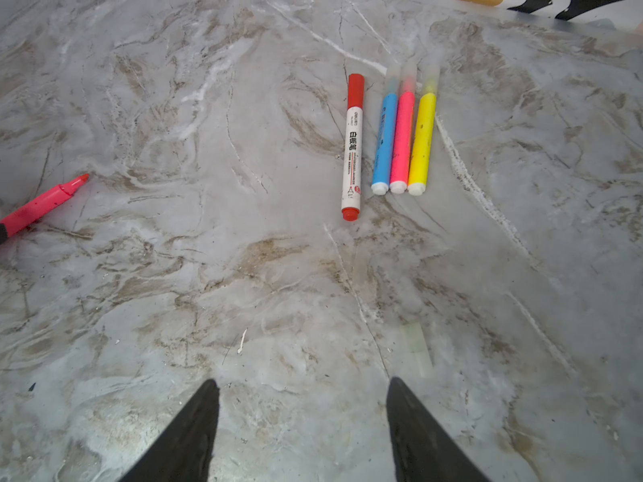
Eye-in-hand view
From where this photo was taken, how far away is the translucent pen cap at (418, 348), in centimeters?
That's 21.7cm.
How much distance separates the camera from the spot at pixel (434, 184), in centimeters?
The camera is 25.8cm from the spot at pixel (434, 184).
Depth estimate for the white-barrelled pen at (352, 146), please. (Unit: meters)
0.257m, roughly.
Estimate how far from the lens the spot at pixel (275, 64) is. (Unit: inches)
Estimated at 11.8in.
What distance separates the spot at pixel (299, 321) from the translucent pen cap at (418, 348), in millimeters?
I get 95mm.
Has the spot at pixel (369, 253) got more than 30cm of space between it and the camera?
No
